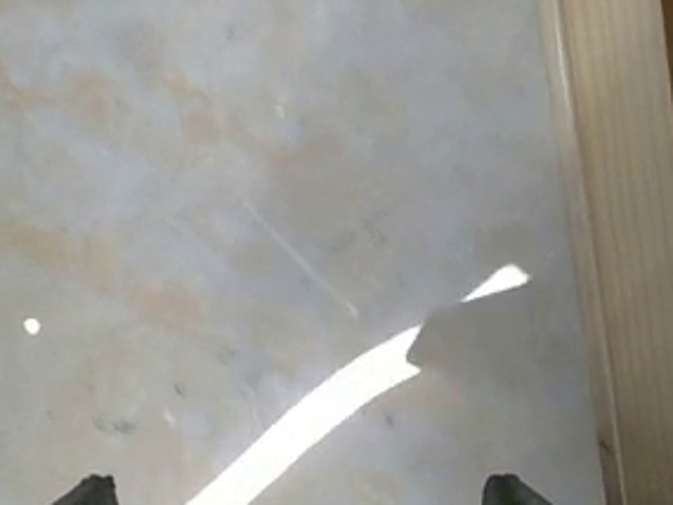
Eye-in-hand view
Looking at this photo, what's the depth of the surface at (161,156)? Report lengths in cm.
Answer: ~19.0 centimeters.
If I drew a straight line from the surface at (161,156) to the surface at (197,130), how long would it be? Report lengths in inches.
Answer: ~0.4 inches.
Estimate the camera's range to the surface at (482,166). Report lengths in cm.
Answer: ~15.7 centimeters.
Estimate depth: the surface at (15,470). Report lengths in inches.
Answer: ~9.2 inches.
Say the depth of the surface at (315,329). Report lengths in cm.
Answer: ~18.0 centimeters.
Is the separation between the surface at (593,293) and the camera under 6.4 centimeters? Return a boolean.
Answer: False
